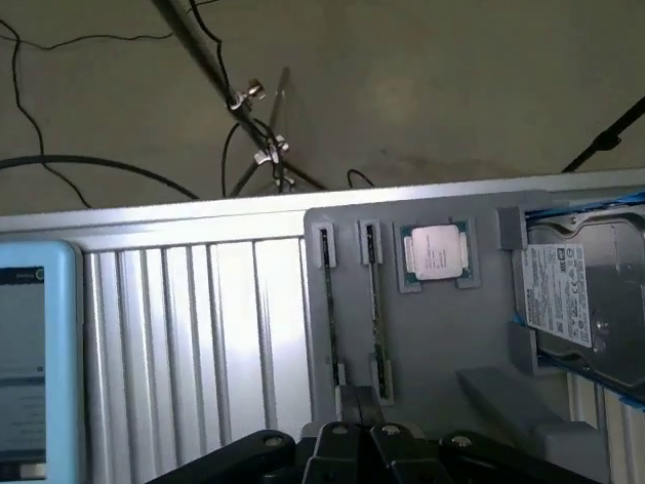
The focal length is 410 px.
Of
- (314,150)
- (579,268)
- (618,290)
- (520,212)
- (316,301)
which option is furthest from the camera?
(314,150)

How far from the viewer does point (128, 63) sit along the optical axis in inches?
47.31

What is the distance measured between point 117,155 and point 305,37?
65.7 centimetres

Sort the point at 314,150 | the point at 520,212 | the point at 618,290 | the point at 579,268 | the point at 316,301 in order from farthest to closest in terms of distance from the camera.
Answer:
the point at 314,150
the point at 316,301
the point at 520,212
the point at 579,268
the point at 618,290

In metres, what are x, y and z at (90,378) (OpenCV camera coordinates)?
(-0.196, 0.116, 0.337)

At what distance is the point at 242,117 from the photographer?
0.548 metres

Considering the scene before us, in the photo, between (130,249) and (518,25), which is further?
(518,25)

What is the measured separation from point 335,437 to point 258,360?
9.78 inches

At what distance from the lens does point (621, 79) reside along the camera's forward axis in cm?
118.8

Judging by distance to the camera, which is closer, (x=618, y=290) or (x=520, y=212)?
(x=618, y=290)

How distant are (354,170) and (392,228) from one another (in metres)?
0.874

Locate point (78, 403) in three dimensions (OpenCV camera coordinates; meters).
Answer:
(-0.191, 0.126, 0.311)

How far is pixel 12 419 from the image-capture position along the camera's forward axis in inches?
12.14

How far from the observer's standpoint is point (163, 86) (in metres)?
1.196

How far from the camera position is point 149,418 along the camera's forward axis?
33.6cm

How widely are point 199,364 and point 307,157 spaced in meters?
0.914

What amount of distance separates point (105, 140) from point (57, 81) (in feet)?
0.773

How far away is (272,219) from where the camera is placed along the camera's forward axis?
1.126 ft

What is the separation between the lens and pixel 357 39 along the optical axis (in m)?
1.197

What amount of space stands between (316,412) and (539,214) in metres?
0.232

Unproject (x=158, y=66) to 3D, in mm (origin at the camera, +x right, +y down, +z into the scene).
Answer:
(-490, -525, 1200)

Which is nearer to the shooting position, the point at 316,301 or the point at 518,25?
the point at 316,301

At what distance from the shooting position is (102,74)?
47.29 inches
